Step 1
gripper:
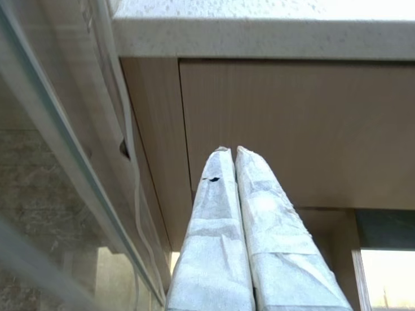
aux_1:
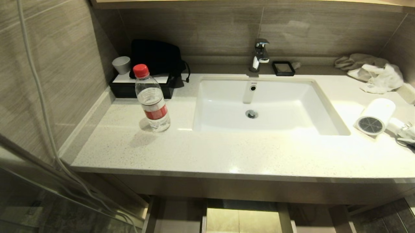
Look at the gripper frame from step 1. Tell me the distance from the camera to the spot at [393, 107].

404 millimetres

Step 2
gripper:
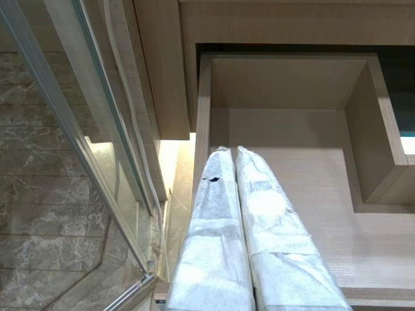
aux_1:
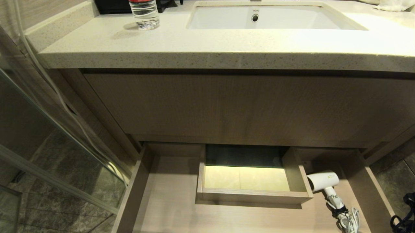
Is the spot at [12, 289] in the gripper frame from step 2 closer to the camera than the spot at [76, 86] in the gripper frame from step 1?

no

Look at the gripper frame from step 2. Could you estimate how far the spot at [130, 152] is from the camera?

584 millimetres

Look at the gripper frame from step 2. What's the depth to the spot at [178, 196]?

883 millimetres

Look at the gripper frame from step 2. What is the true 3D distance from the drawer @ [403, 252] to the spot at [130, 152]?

435 millimetres

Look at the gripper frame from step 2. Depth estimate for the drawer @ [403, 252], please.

526 millimetres

